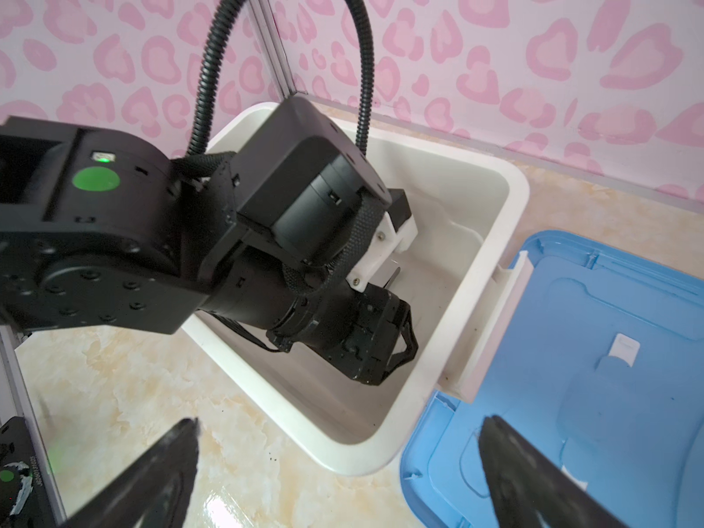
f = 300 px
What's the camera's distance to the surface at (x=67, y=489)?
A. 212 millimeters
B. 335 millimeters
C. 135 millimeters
B. 335 millimeters
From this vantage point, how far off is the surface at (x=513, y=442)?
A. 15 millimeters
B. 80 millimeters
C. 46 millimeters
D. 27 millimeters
B. 80 millimeters
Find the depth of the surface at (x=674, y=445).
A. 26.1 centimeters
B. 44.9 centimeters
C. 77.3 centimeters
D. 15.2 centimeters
A. 26.1 centimeters
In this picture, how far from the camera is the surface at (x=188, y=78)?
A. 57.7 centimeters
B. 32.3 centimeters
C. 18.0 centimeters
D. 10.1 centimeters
A. 57.7 centimeters
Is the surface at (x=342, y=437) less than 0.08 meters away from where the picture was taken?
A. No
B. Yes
A. No
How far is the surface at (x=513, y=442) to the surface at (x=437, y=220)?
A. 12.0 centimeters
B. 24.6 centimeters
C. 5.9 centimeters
B. 24.6 centimeters
